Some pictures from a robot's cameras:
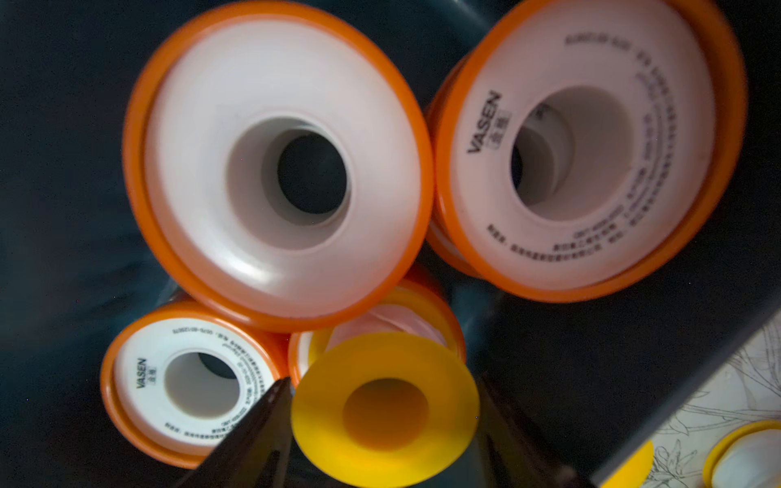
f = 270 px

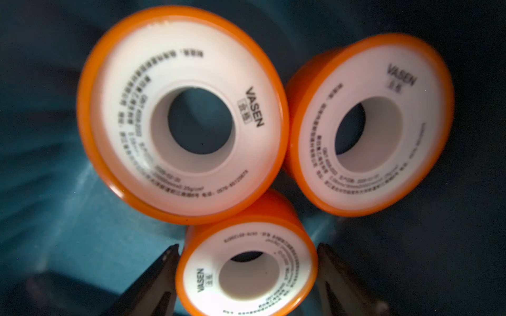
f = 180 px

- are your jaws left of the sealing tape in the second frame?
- No.
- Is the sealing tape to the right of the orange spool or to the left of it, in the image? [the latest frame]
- Left.
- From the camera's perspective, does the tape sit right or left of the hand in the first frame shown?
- Left.
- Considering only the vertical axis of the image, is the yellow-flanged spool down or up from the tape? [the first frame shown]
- Down.
